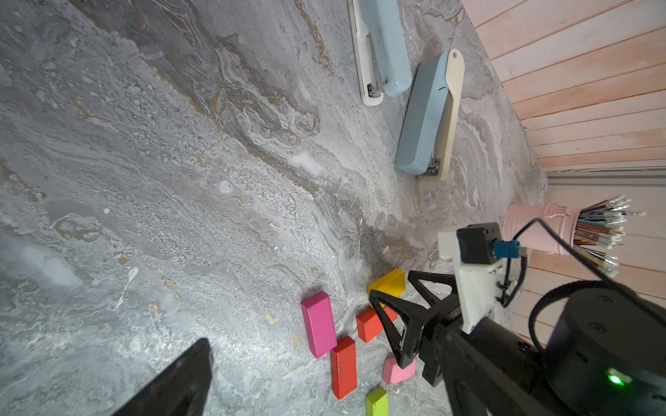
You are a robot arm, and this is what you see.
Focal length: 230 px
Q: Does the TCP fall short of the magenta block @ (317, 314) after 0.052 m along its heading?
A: Yes
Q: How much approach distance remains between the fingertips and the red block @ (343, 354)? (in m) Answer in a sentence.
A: That'd be 0.109 m.
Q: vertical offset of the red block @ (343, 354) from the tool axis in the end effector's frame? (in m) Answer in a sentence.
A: The gripper's vertical error to the red block @ (343, 354), expressed in its own frame, is 0.169 m down.
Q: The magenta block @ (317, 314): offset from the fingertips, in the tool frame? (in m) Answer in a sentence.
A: It's 0.010 m to the left, 0.109 m down and 0.110 m forward.
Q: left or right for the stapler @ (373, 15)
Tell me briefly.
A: Going by the photo, right.
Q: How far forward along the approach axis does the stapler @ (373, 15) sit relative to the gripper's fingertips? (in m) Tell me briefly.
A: 0.210 m from the fingertips.
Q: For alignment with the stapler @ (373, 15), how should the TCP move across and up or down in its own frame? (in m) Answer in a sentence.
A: In the tool frame, pointing the fingers straight at the stapler @ (373, 15) calls for a shift of 0.043 m to the right and 0.144 m up.
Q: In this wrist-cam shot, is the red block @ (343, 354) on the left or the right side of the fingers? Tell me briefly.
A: Right, that's it.
